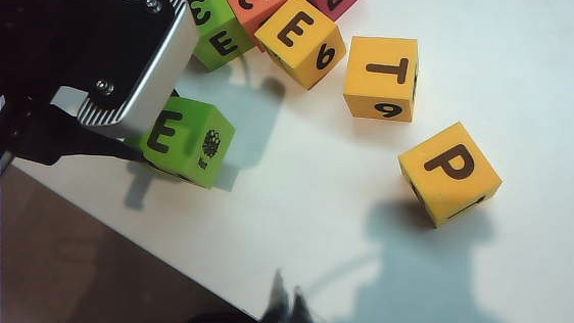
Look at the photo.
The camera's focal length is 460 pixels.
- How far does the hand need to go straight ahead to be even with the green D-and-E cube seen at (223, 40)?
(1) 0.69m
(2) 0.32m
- (2)
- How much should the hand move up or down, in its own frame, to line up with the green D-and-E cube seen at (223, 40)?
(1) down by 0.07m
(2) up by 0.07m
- (1)
